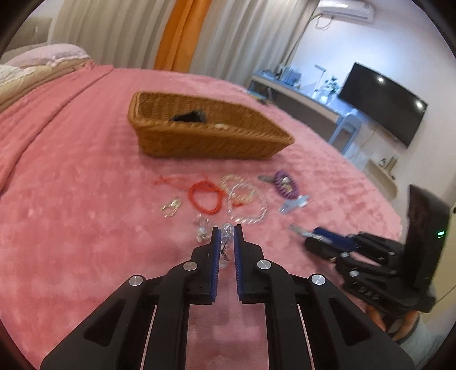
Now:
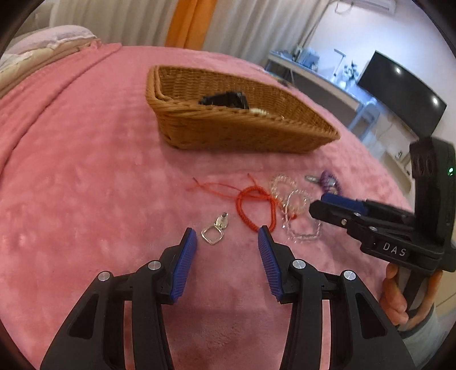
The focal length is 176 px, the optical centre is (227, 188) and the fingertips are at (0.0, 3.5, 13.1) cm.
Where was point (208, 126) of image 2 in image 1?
[171, 138]
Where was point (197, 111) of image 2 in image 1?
[160, 126]
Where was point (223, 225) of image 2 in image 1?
[176, 205]
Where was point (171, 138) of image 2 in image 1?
[146, 148]
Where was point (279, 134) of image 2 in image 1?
[230, 141]
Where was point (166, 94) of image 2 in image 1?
[145, 114]
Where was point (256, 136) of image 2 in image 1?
[213, 145]
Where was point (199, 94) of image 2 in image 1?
[173, 114]
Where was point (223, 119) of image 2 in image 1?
[181, 132]
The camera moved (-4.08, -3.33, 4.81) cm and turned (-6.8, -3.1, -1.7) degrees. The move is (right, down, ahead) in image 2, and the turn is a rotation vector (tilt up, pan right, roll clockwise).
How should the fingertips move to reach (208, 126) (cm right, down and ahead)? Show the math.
Same point in image 1: (171, 138)
Lens distortion: too large to triangulate
Depth ≈ 15.4 cm
Right of the camera ≈ -1.8 cm
Down from the camera ≈ -5.7 cm
Offset = (right, down, depth) - fingertips = (-1.8, -5.7, 15.4) - (0.0, 3.5, 13.1) = (-1.8, -9.2, 2.3) cm
Would the fingertips close on that exact spot? no
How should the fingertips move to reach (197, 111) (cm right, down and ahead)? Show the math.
Same point in image 1: (160, 126)
Lens distortion: too large to triangulate
Depth ≈ 12.9 cm
Right of the camera ≈ -2.4 cm
Down from the camera ≈ -6.1 cm
Offset = (right, down, depth) - fingertips = (-2.4, -6.1, 12.9) - (0.0, 3.5, 13.1) = (-2.4, -9.6, -0.2) cm
Would the fingertips close on that exact spot? no
